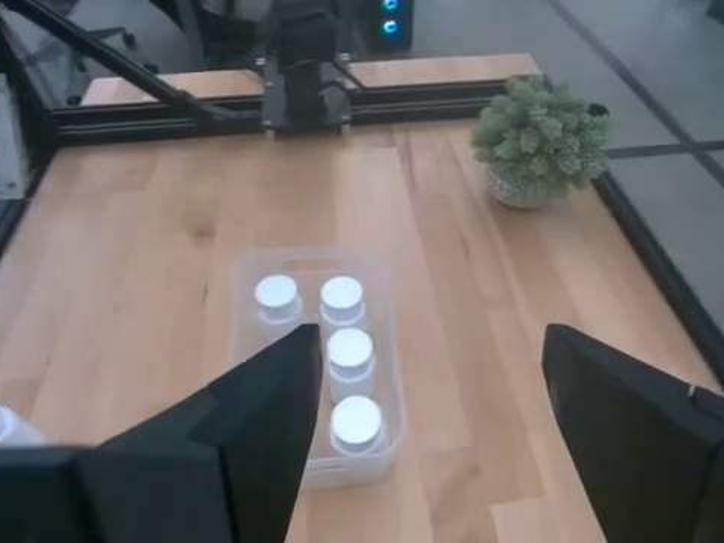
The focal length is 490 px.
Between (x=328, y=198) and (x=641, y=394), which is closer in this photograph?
(x=641, y=394)

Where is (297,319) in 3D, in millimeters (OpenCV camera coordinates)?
(-58, 44, 454)

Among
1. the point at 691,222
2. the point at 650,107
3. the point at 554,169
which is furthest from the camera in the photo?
the point at 650,107

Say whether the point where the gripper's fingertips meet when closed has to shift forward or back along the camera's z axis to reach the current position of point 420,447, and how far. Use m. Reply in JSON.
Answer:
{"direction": "forward", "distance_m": 0.307}

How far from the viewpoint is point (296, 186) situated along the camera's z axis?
64.1 centimetres

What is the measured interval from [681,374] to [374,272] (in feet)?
1.055

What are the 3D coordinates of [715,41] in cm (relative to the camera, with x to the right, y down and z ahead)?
(220.2, -143.3, 288.0)

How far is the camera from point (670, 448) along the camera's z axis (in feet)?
0.212

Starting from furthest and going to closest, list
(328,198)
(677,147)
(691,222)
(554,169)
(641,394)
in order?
(677,147), (691,222), (328,198), (554,169), (641,394)

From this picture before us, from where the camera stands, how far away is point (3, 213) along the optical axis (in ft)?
2.007

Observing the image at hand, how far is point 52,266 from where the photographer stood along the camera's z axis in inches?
22.07

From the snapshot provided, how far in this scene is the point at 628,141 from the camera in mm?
2222

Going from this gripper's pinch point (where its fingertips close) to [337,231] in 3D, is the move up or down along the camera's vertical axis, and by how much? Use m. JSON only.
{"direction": "up", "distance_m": 0.066}

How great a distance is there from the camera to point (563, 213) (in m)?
0.594

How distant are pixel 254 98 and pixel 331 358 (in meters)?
0.494

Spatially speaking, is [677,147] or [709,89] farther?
[709,89]

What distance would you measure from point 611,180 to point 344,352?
1.456 feet

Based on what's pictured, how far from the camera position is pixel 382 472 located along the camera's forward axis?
0.390 metres

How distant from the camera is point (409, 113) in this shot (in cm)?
72.6

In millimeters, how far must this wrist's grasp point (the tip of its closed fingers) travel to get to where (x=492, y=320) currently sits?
407

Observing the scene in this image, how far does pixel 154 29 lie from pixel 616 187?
2904 millimetres

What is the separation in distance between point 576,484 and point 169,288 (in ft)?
1.433

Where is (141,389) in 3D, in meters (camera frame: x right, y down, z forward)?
(-0.201, 0.108, 0.457)

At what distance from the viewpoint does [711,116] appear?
233.6 centimetres

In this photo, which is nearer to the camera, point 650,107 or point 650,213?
point 650,213

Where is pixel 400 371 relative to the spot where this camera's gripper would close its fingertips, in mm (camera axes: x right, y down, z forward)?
(20, 77, 354)

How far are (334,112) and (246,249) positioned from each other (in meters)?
0.262
